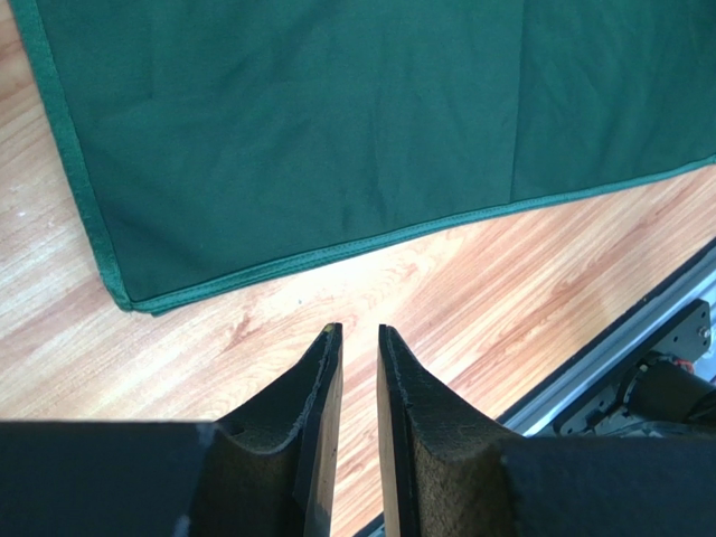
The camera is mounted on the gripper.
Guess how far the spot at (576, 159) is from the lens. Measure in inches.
13.1 inches.
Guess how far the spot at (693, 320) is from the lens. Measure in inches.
18.0 inches.
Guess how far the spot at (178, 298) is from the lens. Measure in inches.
9.6 inches.
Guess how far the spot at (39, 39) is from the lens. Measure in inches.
7.5 inches.
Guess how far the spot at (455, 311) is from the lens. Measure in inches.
13.2 inches.
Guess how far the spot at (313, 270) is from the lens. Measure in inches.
10.9 inches.
